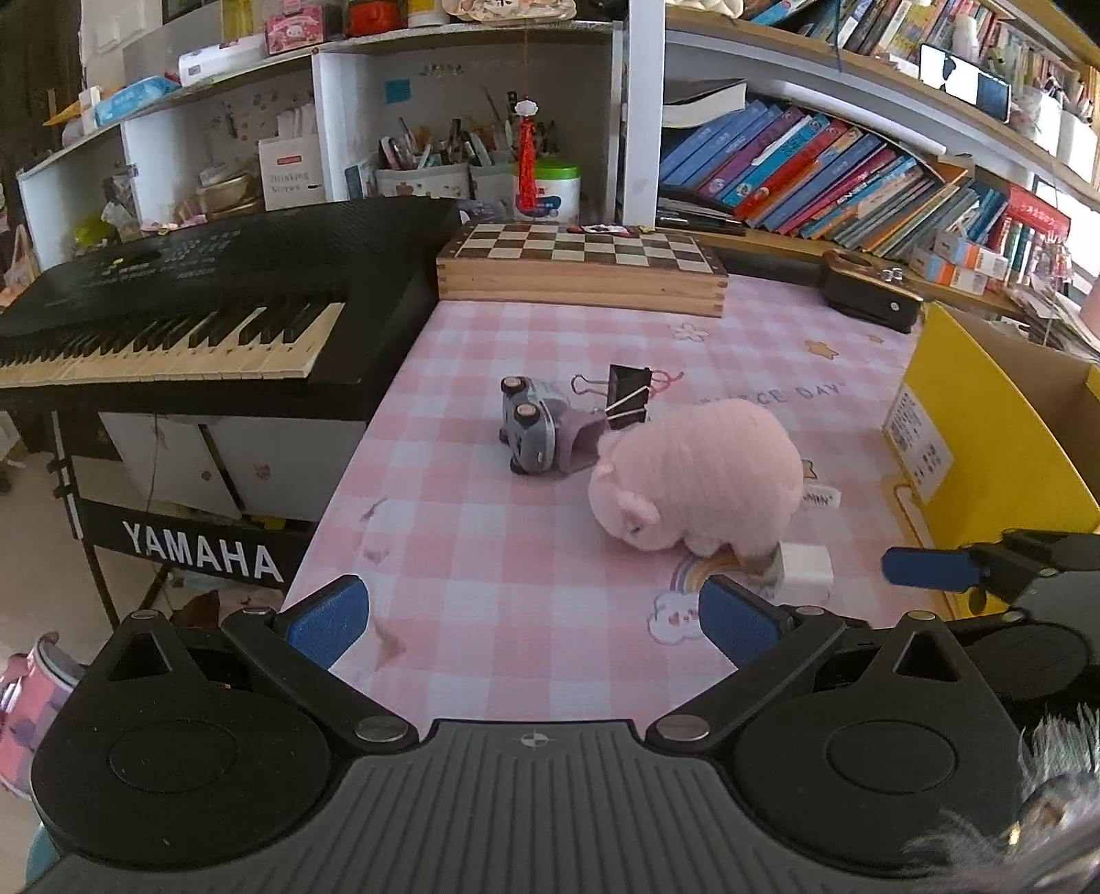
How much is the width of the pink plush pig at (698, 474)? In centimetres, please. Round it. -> 7 cm
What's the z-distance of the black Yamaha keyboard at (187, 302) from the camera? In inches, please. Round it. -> 18 in
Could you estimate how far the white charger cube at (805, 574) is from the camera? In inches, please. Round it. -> 9 in
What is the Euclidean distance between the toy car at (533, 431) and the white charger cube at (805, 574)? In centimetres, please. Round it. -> 16 cm
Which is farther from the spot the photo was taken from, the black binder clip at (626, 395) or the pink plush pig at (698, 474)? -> the black binder clip
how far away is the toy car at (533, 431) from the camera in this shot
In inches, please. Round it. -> 11 in
